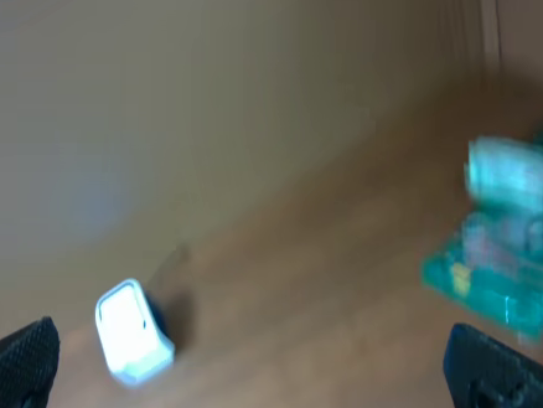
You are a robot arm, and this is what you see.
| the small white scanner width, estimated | 0.09 m |
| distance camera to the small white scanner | 0.60 m |
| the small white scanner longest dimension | 0.15 m |
